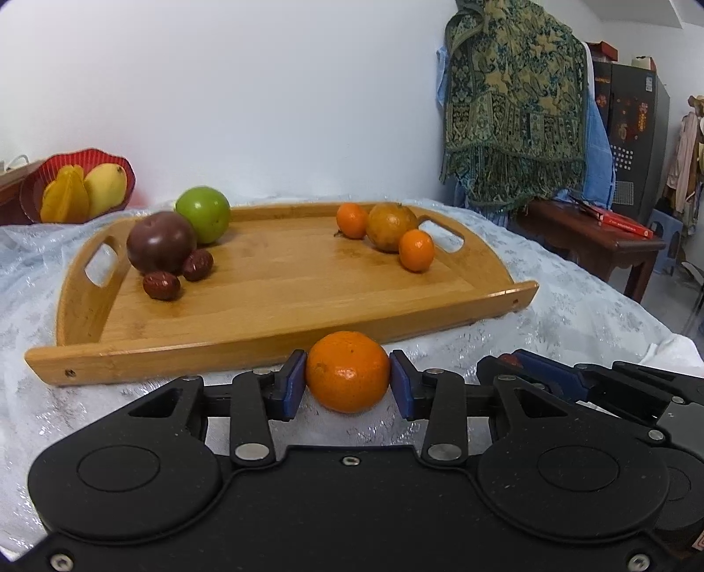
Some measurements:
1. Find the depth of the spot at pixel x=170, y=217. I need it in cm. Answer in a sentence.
From the viewpoint of this photo, the spot at pixel x=170, y=217 is 25 cm away.
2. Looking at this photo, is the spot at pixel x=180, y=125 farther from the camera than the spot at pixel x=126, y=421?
yes
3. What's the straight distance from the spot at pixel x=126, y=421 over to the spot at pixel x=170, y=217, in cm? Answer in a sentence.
The spot at pixel x=170, y=217 lies at a distance from the spot at pixel x=126, y=421 of about 23 cm.
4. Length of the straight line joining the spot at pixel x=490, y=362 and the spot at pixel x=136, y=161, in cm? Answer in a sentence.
The estimated distance from the spot at pixel x=136, y=161 to the spot at pixel x=490, y=362 is 69 cm.
